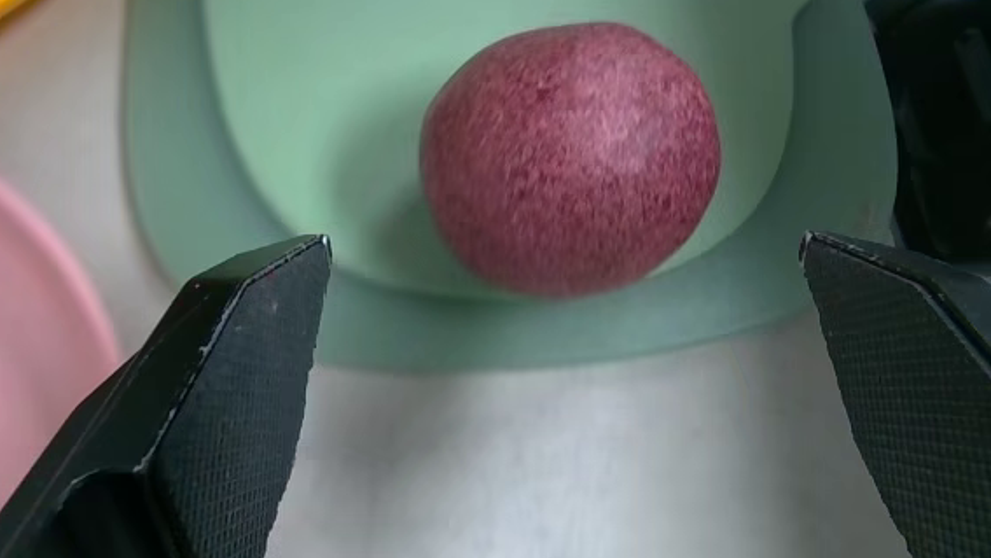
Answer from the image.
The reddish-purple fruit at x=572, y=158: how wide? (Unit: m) 0.060
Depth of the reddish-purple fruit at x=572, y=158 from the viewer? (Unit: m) 0.122
